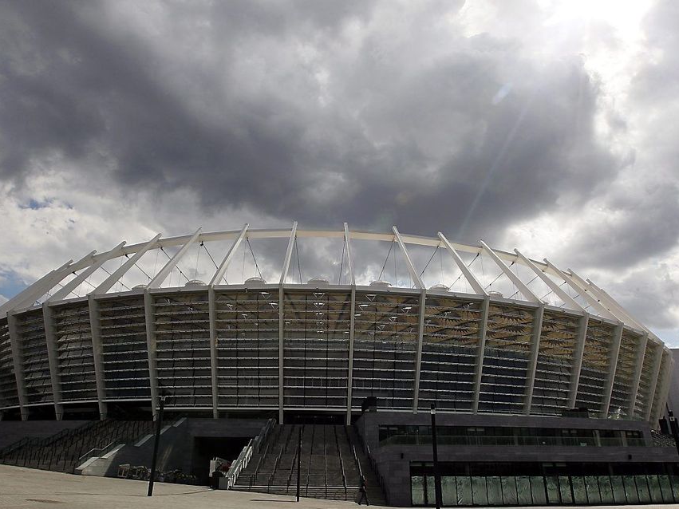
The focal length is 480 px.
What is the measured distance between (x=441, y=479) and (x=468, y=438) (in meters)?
2.58

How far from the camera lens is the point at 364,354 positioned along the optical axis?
137 feet

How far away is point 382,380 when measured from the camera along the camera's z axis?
137 feet

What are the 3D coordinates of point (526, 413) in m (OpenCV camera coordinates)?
(16.17, 13.82, 41.85)

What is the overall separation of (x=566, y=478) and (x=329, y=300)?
69.0 feet

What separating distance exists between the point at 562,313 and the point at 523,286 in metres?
4.19

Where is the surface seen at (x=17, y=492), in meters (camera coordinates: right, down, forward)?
(-9.48, 7.02, 14.25)

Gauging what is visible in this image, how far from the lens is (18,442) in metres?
38.1

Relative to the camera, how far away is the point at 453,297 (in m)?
40.1

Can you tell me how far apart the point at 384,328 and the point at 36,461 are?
26.4 metres

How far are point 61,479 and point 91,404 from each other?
25.3m

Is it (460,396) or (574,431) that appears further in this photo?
(460,396)

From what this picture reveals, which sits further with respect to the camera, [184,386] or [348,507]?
[184,386]

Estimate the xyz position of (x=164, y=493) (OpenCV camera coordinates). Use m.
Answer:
(-7.26, 9.95, 20.12)

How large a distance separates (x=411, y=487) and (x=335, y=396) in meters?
17.1

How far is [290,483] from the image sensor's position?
24463 mm

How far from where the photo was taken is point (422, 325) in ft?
130

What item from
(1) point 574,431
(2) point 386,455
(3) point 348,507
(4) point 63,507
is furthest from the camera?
(1) point 574,431

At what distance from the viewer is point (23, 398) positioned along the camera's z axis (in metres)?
45.2

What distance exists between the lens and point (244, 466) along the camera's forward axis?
1050 inches

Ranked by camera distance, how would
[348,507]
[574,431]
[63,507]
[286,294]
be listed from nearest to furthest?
[63,507]
[348,507]
[574,431]
[286,294]

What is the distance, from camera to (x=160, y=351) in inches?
1635
